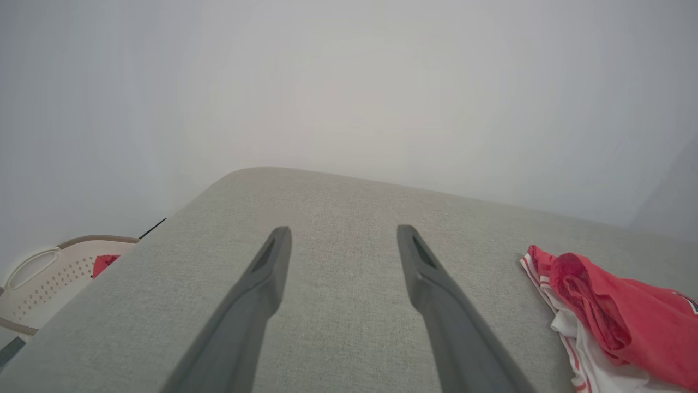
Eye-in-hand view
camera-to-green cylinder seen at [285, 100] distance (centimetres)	Not found.
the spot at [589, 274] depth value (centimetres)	25.6
